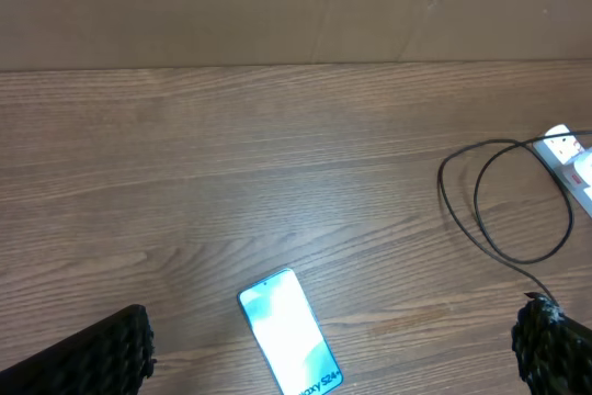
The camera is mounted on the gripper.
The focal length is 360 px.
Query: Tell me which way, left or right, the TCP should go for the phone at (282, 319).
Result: left
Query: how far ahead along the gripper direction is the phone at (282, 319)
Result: 26.2 cm
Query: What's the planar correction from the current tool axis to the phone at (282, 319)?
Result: 5.1 cm to the left, 26.0 cm down
